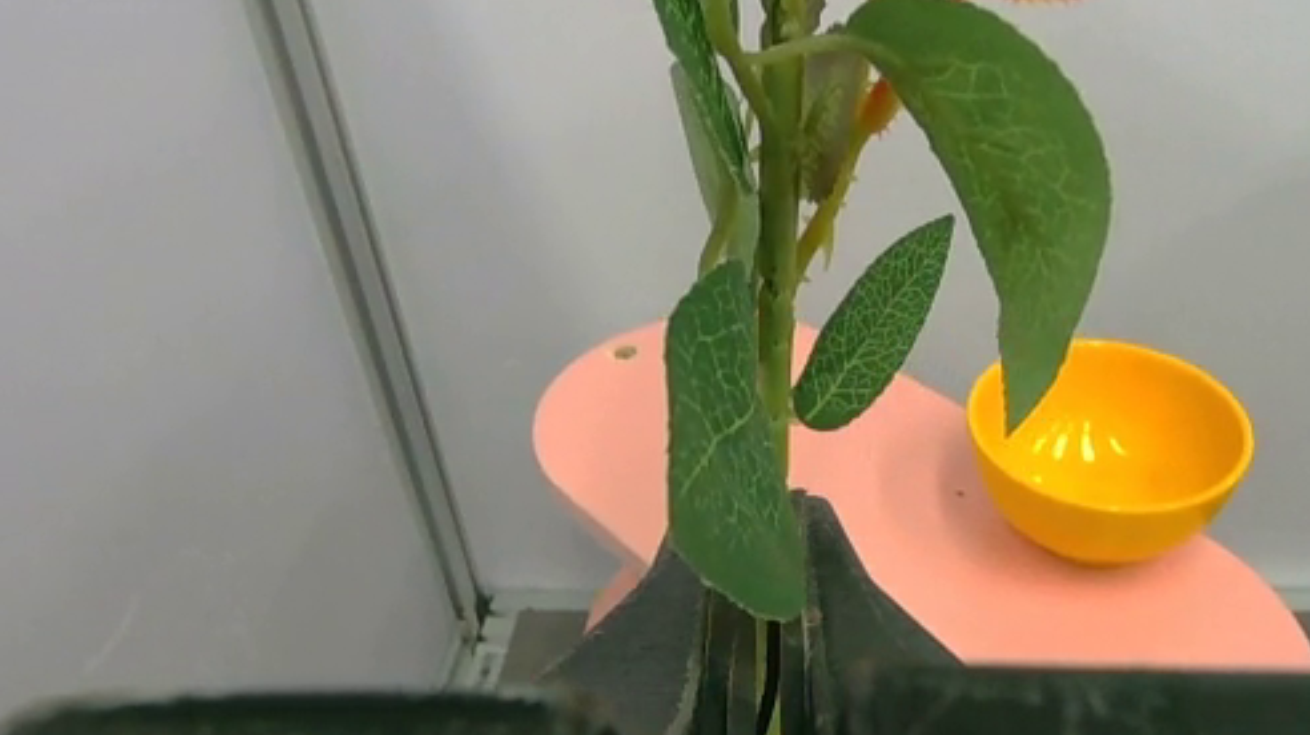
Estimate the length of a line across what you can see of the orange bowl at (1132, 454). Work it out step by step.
Physical size ~ 10.9 cm
Opposite edges: (987, 487), (1242, 410)
Size in the image = sqrt((1242 - 987)**2 + (487 - 410)**2) = 266 px
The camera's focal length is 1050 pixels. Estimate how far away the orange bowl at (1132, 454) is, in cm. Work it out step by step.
Depth = focal length * physical size / size in the image = 1050 * 10.9 / 266 = 43.0 cm
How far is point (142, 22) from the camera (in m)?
0.523
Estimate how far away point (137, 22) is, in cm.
51.8
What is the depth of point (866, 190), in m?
0.706
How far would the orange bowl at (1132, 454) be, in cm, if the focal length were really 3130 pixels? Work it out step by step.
Depth = focal length * physical size / size in the image = 3130 * 10.9 / 266 = 128.3 cm
